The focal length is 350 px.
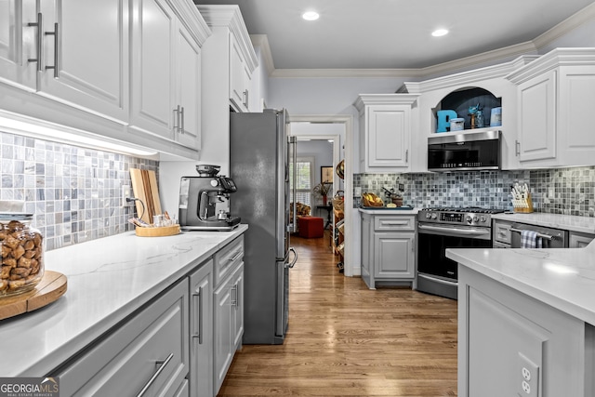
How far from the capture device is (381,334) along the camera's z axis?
9.27 ft

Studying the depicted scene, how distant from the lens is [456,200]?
14.4ft

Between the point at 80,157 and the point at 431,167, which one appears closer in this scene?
the point at 80,157

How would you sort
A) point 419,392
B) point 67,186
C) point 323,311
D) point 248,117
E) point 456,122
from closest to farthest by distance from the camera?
1. point 67,186
2. point 419,392
3. point 248,117
4. point 323,311
5. point 456,122

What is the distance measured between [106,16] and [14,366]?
125cm

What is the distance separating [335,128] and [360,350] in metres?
5.71

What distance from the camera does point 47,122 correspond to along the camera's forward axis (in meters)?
1.05

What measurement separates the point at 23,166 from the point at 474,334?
185 cm

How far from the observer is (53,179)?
154cm

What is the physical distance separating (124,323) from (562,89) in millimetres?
3700

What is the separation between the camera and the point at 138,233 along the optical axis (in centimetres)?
196

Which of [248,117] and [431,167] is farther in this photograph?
[431,167]

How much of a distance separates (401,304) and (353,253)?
1237mm

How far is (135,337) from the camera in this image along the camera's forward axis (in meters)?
0.93

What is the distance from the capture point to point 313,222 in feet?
28.1

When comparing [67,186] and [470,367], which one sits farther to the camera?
[67,186]

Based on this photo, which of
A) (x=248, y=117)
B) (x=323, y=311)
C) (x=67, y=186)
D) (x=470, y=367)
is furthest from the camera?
(x=323, y=311)

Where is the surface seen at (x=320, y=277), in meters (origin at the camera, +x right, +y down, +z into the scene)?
(0.30, 1.05, 4.66)

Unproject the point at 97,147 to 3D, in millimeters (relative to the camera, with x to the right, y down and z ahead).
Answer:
(-1035, -264, 1812)

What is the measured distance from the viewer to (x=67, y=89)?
1084mm

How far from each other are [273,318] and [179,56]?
1.90 meters

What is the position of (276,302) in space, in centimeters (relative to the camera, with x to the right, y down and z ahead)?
(-16, 78, 263)

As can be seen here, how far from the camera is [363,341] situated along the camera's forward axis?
8.82 feet
